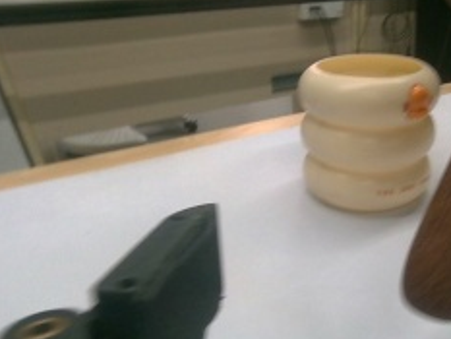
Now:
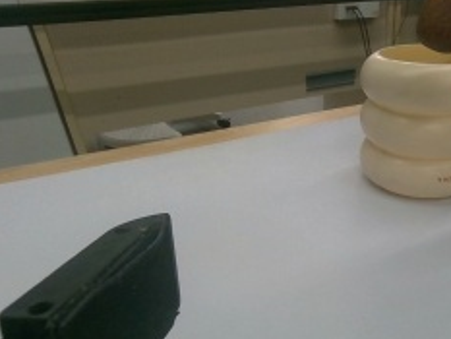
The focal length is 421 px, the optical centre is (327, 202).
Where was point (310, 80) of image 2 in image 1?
[277, 81]
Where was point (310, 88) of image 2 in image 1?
[278, 88]
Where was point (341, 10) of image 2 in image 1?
[304, 10]
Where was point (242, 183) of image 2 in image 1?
[186, 199]
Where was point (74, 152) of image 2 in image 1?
[31, 163]
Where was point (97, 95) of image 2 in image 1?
[53, 101]
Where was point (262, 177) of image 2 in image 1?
[206, 192]
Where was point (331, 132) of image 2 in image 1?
[282, 142]
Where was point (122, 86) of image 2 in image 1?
[80, 90]
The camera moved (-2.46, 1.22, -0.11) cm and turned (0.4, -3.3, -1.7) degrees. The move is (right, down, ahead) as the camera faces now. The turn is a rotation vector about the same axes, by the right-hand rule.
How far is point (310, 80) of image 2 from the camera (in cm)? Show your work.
In image 1: (277, 81)
Lens distortion: small
With the camera's turn undone = (277, 81) rotated by (-0.4, 3.3, 1.7) degrees = (305, 84)
Shift in x = 305 - 310 = -5 px, too small to triangulate
Depth by eye ≈ 156.9 cm
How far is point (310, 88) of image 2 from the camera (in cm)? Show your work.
In image 1: (278, 88)
Lens distortion: small
With the camera's turn undone = (278, 88) rotated by (-0.4, 3.3, 1.7) degrees = (306, 91)
Shift in x = 306 - 310 = -4 px, too small to triangulate
Depth by eye ≈ 158.3 cm
